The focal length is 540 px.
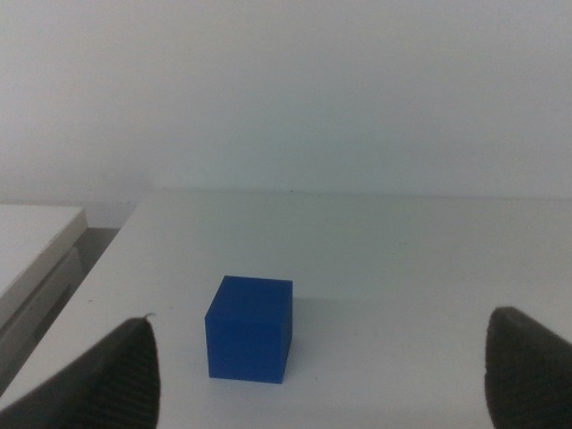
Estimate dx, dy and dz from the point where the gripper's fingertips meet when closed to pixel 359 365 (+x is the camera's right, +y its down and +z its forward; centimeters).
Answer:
(4.3, 7.8, 26.1)

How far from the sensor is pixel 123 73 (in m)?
0.60

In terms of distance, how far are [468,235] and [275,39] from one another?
28.7 centimetres

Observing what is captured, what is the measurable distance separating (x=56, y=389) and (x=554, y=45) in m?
0.59

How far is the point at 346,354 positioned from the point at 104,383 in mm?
314

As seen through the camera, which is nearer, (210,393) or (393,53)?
(210,393)

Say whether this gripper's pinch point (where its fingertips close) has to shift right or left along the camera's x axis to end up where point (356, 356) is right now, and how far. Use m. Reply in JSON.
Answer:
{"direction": "right", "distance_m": 0.042}

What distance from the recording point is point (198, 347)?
40.0 centimetres

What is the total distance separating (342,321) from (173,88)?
0.33 metres

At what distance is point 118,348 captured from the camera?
0.333 ft

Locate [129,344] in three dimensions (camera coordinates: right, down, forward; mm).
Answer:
(-30, 25, 104)

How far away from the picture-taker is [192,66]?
592 mm

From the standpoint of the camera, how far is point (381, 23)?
556mm

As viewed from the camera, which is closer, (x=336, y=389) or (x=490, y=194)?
(x=336, y=389)

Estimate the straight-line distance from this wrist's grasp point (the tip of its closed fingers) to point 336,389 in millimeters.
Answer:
258

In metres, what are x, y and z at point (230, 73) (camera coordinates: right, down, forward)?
(-0.060, -0.154, 0.592)

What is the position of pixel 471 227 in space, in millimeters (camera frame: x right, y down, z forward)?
(196, 13, 563)

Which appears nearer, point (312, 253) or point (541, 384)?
point (541, 384)

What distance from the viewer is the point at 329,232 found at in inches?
21.90

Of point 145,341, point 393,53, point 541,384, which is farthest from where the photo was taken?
point 393,53

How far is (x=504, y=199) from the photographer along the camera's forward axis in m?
0.62

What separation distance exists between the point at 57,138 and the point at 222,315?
0.40 metres

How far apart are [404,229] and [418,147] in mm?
109

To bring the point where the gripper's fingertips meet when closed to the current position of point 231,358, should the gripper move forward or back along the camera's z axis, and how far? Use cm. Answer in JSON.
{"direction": "forward", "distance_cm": 24.0}

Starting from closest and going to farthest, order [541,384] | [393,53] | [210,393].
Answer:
[541,384] → [210,393] → [393,53]

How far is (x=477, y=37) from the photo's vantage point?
0.55 m

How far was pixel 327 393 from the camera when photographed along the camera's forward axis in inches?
14.04
